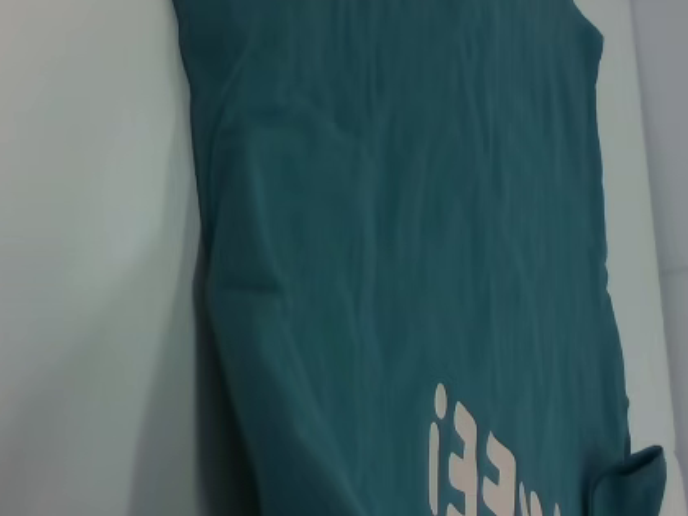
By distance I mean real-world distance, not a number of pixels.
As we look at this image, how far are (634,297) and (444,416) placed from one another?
1.687 ft

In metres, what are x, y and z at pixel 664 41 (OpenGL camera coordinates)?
(0.342, 0.231, -1.130)

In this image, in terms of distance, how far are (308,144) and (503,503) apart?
0.196 m

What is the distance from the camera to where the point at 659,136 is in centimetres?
108.5

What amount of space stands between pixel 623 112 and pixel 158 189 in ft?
2.669

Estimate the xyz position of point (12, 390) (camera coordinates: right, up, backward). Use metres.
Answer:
(-0.062, -0.025, -0.183)

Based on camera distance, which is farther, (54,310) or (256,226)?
(256,226)

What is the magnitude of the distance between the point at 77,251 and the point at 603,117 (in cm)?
72.0

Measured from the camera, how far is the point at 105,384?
0.208 metres

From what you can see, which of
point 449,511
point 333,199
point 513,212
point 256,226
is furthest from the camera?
point 513,212

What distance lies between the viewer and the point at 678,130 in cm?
107.7

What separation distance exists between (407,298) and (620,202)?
21.47 inches

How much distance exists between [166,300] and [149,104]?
1.95 inches

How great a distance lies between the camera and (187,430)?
232 mm

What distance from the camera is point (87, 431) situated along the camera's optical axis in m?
0.200

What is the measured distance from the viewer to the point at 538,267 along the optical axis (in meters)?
0.562

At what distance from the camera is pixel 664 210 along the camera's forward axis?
1046 mm

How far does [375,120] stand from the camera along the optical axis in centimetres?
37.6

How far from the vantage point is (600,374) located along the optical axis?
2.119 feet

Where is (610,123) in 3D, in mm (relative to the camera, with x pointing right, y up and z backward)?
(228, 115, -897)

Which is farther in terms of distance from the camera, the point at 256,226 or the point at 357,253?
the point at 357,253

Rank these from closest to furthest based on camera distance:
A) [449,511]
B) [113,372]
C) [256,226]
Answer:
[113,372] → [256,226] → [449,511]

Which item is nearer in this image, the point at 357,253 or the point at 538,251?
the point at 357,253
